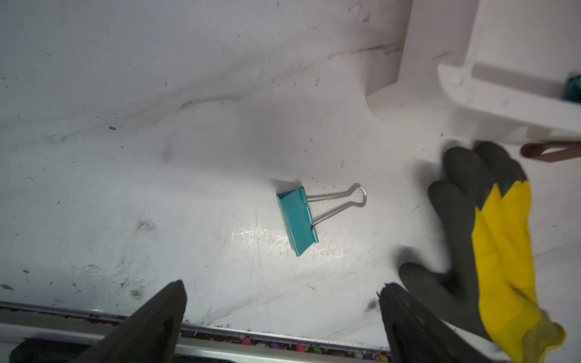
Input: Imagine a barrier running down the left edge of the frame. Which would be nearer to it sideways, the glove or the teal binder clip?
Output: the teal binder clip
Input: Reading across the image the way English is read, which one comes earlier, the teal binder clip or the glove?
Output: the teal binder clip
